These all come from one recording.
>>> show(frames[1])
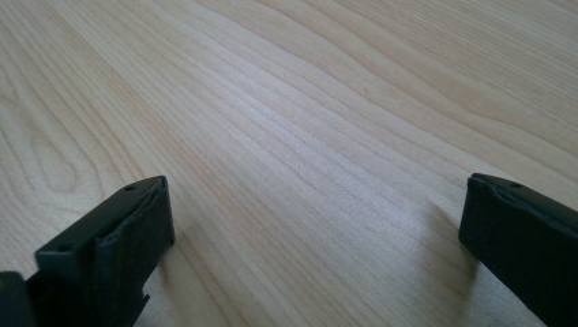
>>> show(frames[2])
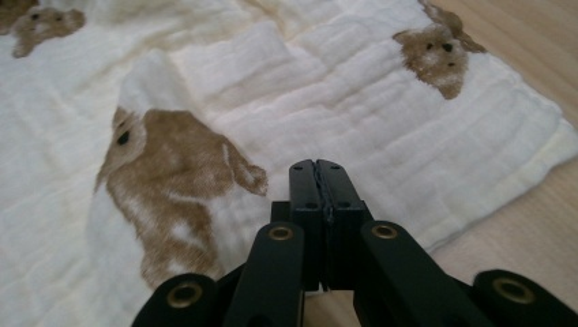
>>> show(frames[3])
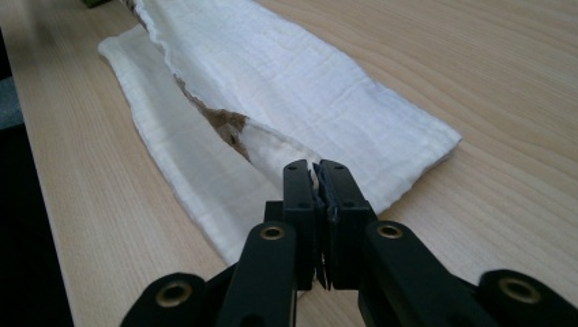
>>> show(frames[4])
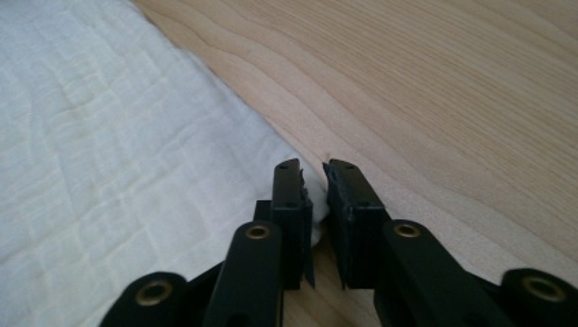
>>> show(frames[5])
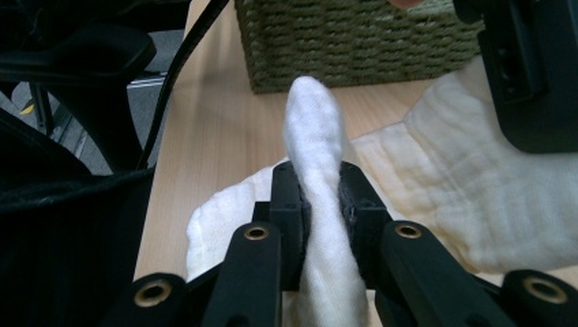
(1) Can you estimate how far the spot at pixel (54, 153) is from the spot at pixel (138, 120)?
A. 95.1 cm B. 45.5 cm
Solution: A
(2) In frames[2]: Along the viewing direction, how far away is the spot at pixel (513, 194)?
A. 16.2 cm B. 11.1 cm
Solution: B
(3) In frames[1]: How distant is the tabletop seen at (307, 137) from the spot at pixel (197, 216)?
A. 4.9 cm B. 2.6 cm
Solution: A
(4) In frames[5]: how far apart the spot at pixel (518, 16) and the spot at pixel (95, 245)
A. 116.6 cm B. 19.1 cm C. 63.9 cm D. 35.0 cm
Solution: D
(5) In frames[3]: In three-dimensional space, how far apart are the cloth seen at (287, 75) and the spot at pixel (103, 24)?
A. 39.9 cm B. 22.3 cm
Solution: B
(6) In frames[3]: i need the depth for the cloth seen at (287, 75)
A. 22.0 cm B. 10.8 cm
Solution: A
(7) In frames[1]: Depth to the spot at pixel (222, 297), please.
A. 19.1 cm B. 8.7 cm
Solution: B
